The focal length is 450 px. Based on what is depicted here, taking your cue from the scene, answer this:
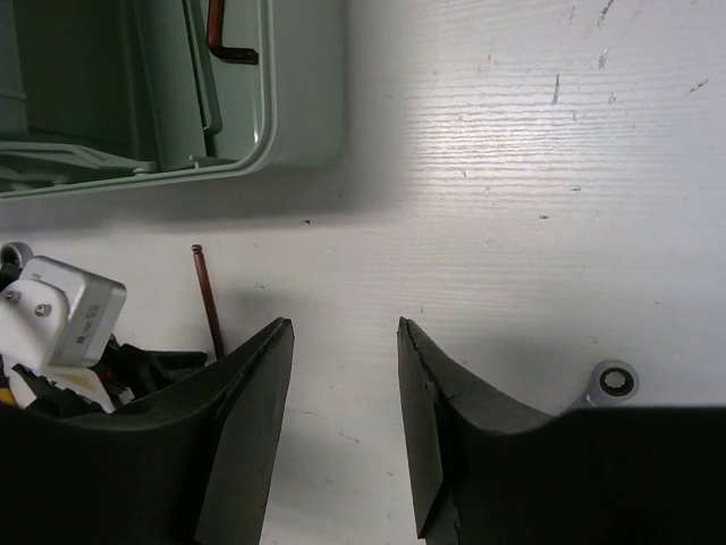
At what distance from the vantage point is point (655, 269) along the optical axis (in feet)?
0.759

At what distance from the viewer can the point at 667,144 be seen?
0.223 m

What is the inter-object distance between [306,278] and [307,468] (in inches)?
5.66

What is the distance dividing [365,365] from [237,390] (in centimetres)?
22.1

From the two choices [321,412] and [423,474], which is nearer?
[423,474]

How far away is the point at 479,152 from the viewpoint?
0.848ft

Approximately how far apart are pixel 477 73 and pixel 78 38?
275 mm

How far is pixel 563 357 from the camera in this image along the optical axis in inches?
9.99

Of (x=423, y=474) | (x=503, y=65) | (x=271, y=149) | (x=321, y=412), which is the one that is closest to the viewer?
(x=423, y=474)

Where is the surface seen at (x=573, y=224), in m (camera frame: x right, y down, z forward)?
(0.116, -0.030, 0.244)

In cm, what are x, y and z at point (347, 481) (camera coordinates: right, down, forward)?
(-1.1, 14.7, 32.1)

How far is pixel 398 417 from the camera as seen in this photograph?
29.9 cm

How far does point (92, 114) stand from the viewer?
1.037 ft

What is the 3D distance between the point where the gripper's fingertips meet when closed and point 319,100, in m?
0.141

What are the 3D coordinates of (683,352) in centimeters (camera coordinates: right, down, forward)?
(16.8, 3.8, 23.1)

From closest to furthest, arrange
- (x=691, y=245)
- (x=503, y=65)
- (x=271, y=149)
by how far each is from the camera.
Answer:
(x=271, y=149) → (x=691, y=245) → (x=503, y=65)

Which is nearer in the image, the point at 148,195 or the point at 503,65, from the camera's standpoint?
the point at 503,65

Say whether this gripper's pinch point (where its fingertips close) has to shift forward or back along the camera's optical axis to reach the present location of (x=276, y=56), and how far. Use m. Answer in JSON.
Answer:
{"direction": "forward", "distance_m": 0.034}

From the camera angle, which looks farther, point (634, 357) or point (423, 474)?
point (634, 357)

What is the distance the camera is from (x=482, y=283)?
10.51 inches

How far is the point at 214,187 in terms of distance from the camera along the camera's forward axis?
0.334m

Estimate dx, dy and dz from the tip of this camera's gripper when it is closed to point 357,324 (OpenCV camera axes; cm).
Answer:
(0.3, 1.4, 15.3)

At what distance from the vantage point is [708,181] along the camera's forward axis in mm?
218

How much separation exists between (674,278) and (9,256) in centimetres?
55.2

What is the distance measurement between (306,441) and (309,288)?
11.5cm

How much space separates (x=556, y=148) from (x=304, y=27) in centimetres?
14.6

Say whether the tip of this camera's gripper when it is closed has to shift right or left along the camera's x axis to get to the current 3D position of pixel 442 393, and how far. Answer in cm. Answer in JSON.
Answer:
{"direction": "right", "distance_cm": 2.2}
